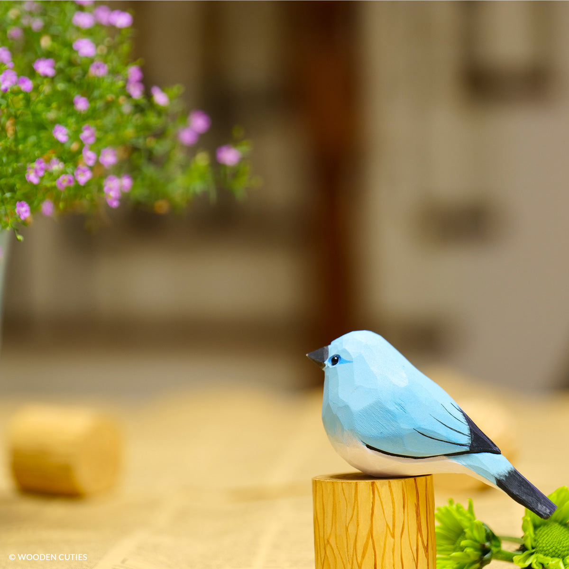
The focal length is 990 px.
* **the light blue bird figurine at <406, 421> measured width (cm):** 3.9
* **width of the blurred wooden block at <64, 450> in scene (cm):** 6.3
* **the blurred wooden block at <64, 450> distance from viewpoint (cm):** 54.0
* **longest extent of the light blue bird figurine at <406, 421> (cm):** 10.2
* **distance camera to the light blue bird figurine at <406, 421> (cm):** 34.5
